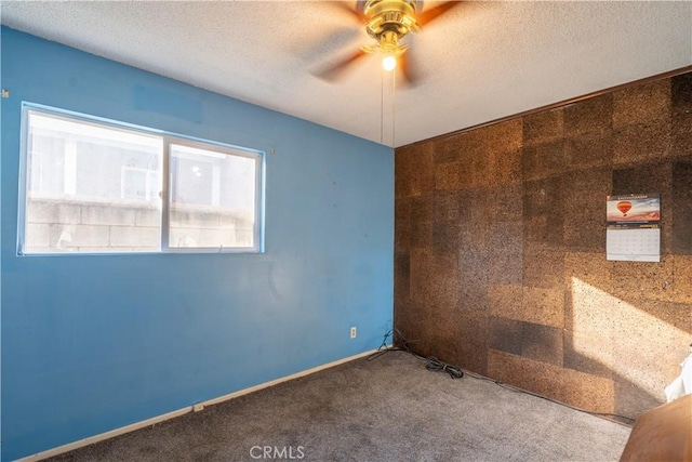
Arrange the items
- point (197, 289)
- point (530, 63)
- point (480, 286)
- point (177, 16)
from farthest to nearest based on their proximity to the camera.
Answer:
point (480, 286) > point (197, 289) > point (530, 63) > point (177, 16)

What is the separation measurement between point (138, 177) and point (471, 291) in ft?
9.75

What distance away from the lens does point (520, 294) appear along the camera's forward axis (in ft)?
8.84

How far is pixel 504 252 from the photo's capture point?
2.81 metres

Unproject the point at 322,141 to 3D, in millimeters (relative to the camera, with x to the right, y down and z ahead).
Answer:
(-233, -899, 3094)

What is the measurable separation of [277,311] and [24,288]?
5.27 feet

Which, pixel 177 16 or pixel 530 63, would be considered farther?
pixel 530 63

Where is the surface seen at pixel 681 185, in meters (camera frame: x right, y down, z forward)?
(2.19, -0.30, 2.01)

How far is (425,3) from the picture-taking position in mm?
1482

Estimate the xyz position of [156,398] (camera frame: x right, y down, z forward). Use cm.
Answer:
(-131, 116, 213)

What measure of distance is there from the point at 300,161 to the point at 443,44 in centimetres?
157

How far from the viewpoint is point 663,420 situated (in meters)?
0.85

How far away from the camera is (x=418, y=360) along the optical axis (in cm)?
332

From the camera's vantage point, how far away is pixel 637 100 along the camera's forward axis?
7.09 feet

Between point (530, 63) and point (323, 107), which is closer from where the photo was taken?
point (530, 63)

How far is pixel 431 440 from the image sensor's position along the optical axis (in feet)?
6.57

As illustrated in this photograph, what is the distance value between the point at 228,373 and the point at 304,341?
713mm

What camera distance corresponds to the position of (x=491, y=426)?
215cm

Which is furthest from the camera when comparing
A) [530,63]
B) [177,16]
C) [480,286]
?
[480,286]

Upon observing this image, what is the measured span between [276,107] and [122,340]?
208cm

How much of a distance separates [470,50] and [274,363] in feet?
9.06

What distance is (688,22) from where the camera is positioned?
156cm
